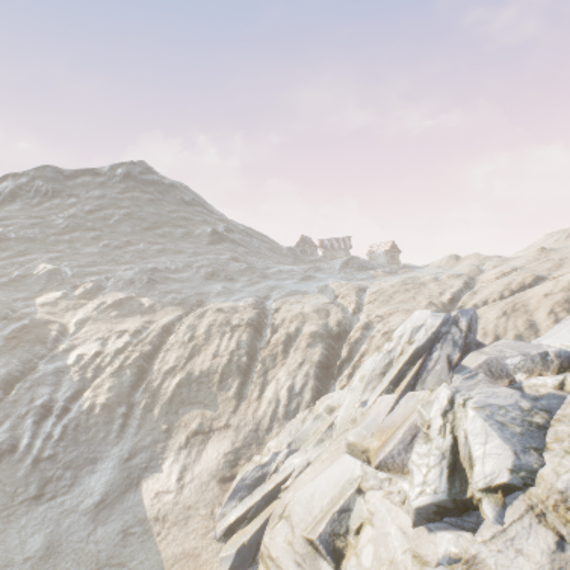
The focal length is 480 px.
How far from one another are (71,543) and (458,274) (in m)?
44.0

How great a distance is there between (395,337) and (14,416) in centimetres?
2784

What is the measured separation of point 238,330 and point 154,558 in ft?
77.7

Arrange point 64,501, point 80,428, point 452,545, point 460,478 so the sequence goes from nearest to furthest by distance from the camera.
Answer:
point 452,545, point 460,478, point 64,501, point 80,428

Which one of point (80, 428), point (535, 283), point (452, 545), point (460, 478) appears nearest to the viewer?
point (452, 545)

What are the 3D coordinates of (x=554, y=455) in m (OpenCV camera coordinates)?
(8.23, 5.36, 15.94)

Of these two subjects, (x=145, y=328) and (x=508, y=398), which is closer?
(x=508, y=398)

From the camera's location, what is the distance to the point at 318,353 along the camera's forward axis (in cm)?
3915

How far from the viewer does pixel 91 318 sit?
52274mm

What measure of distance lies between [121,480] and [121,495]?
134 centimetres

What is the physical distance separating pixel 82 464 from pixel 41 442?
3904 millimetres

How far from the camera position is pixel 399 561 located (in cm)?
1708

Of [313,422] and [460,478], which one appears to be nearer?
[460,478]

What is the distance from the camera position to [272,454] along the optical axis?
28.6 metres

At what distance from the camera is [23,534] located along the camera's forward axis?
83.2 feet

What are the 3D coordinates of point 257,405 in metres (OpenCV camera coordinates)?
(-2.14, 8.87, 34.89)

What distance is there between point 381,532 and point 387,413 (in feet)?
21.0

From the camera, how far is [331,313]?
4699cm

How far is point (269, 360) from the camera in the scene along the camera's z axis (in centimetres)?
3962

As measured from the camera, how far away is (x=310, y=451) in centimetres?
2717

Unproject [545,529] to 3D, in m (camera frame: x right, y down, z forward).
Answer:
(7.16, 6.90, 14.30)

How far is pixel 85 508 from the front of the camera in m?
27.2
